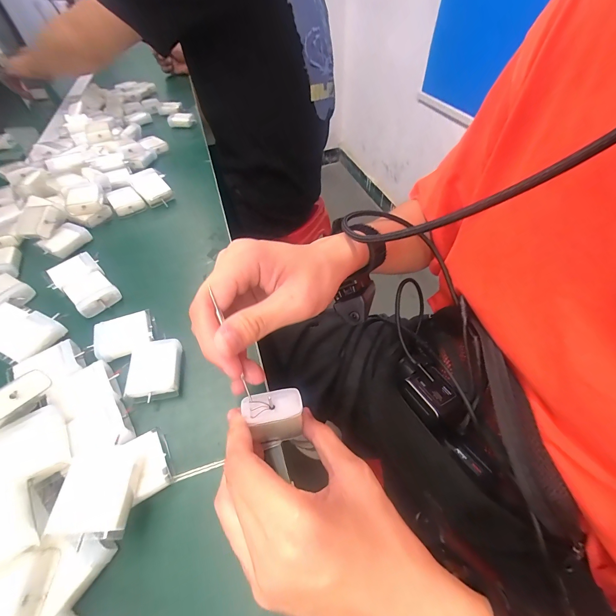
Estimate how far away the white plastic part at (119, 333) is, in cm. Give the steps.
Edges: (93, 345), (151, 329)
Physical size: about 6.0 cm
Size in pixels = sqrt((151 - 93)^2 + (345 - 329)^2) = 60 px
Focal length: about 290 px
Distance from the camera = focal length * physical size / size in pixels = 290 * 6.0 / 60 = 29.0 cm
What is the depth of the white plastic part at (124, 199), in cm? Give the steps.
Edges: (112, 209), (141, 197)
Physical size: about 4.7 cm
Size in pixels = sqrt((141 - 112)^2 + (209 - 197)^2) = 31 px
Distance from the camera = focal length * physical size / size in pixels = 290 * 4.7 / 31 = 44.0 cm
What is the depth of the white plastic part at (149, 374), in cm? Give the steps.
Edges: (148, 342), (148, 403)
Physical size: about 5.5 cm
Size in pixels = 403 - 342 = 61 px
Distance from the camera = focal length * physical size / size in pixels = 290 * 5.5 / 61 = 26.1 cm
